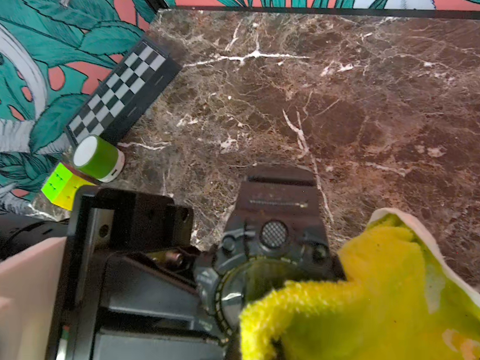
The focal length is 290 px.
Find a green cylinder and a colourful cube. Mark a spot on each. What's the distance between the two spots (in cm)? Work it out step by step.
Green cylinder: at (97, 157), depth ≈ 47.4 cm
Colourful cube: at (62, 184), depth ≈ 47.7 cm
Gap across the image ≈ 7.4 cm
Depth gap = 47.7 - 47.4 = 0.3 cm
Total distance = √(gap across the image² + depth gap²) = √(7.4² + 0.3²) = 7.4 cm
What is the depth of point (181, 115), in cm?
50.0
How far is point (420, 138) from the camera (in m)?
0.312
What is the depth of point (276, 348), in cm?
8.0
